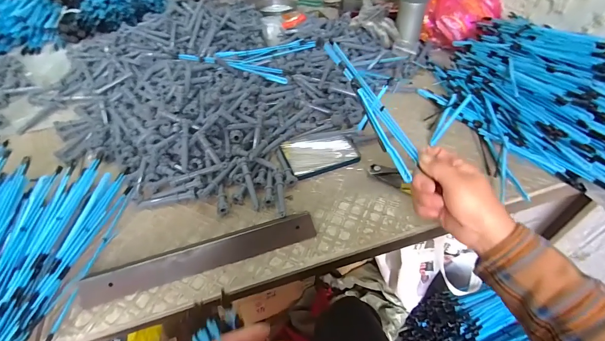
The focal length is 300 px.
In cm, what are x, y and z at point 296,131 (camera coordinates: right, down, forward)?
(-1.3, -7.4, 59.2)

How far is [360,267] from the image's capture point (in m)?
1.01

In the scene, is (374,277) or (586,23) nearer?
(586,23)

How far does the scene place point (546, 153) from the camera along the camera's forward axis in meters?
0.50

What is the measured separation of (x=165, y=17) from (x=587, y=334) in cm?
93.7

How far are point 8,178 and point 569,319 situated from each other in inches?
27.92

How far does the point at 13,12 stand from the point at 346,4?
954 mm

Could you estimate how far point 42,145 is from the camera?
58.7 centimetres

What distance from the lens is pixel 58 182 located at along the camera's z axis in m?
0.48

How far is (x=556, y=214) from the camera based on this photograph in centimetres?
71.4

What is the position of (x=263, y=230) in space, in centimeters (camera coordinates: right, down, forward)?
(-5.6, 8.7, 43.9)

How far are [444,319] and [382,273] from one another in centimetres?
21.3

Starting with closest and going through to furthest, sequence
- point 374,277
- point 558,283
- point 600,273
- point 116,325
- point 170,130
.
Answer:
1. point 558,283
2. point 116,325
3. point 170,130
4. point 600,273
5. point 374,277

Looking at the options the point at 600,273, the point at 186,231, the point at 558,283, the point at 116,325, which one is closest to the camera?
the point at 558,283

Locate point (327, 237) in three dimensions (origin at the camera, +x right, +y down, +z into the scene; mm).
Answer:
(36, 100, 450)

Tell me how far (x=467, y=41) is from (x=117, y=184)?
2.563ft

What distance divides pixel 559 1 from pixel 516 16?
0.08 m

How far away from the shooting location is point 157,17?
781 millimetres

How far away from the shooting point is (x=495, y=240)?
0.31m

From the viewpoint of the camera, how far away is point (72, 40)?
0.88m

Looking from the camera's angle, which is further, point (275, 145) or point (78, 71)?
point (78, 71)

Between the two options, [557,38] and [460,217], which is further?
[557,38]

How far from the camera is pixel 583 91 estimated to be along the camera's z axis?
495mm
